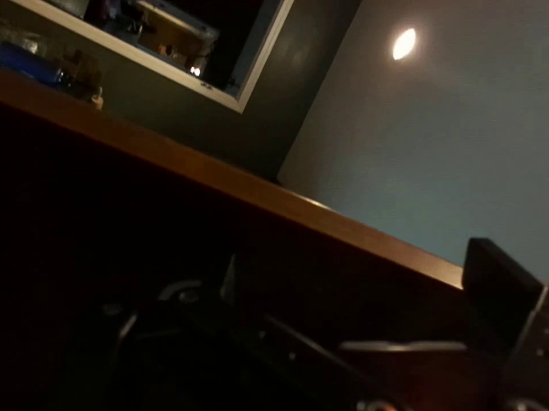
(1) camera distance: the point at (x=489, y=264) less than the point at (x=182, y=294)?
Solution: no
(2) At what distance from the camera does the point at (x=316, y=78) appear?
Solution: 218 centimetres
(3) If you stretched a string from the point at (x=316, y=78) straight to the point at (x=246, y=122), how long would it be?
Solution: 43 centimetres
(4) The point at (x=489, y=264) from the point at (x=266, y=140), distance?
Solution: 211 centimetres
(5) please estimate depth for the point at (x=251, y=140)
Solution: 219 centimetres
(6) The point at (x=266, y=140) vs the point at (x=530, y=394), which is nearer the lens?
Solution: the point at (x=530, y=394)
(7) What's the distance from my viewpoint to the point at (x=246, y=122)?
Solution: 215 centimetres
